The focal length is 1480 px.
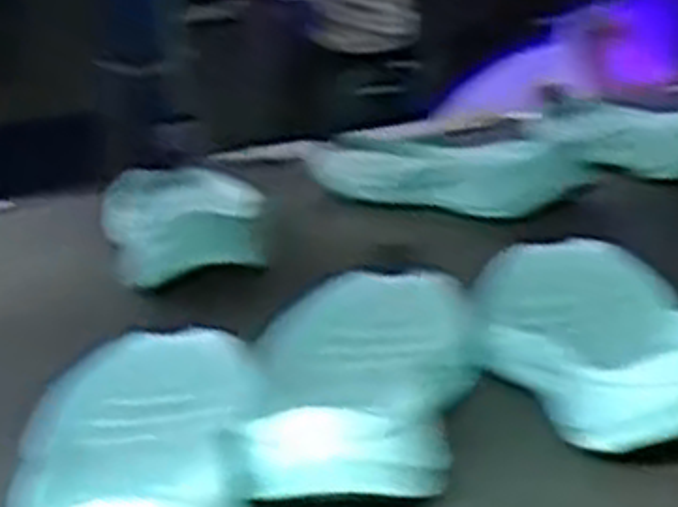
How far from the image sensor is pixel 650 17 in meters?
1.411

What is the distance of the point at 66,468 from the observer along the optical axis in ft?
1.690

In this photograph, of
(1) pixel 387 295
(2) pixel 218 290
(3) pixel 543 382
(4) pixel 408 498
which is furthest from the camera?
(2) pixel 218 290

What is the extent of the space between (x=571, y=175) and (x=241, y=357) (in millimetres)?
342

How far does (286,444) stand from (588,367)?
0.119 m

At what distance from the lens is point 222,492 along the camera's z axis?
0.490 meters

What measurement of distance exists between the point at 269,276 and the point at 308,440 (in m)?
0.332

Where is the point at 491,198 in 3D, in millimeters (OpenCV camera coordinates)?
(92, -33, 889)

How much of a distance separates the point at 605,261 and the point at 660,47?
0.780m

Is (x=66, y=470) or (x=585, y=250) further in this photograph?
(x=585, y=250)

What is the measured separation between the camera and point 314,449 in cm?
49.3

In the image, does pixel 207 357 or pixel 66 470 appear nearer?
pixel 66 470

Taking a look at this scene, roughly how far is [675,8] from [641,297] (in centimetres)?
80.6

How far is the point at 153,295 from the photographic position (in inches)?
31.64

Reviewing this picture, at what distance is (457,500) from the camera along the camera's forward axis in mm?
514

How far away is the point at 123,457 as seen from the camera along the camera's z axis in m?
0.536

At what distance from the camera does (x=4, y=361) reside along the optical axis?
3.397 ft

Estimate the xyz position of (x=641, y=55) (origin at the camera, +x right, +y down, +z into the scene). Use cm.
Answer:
(28.9, -18.9, 140.5)

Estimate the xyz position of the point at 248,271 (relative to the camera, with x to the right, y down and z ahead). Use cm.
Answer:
(-5.1, 1.0, 83.6)

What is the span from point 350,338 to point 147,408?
0.101 metres

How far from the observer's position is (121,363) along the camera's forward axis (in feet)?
1.896

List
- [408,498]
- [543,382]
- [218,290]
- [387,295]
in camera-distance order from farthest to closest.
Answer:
1. [218,290]
2. [387,295]
3. [543,382]
4. [408,498]
